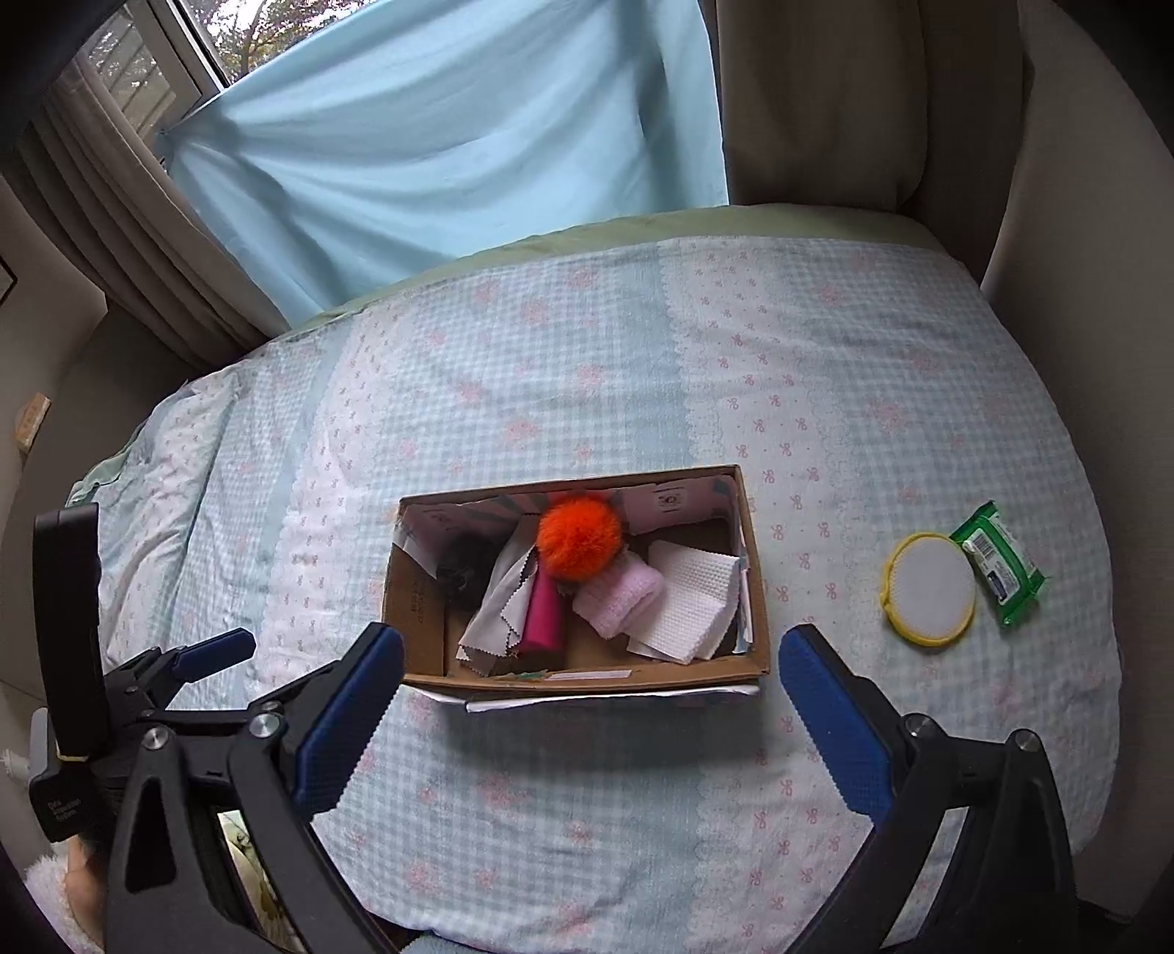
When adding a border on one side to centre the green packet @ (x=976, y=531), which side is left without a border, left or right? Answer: left
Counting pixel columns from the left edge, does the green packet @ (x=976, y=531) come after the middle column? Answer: yes
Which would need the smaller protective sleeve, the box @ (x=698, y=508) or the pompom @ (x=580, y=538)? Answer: the pompom
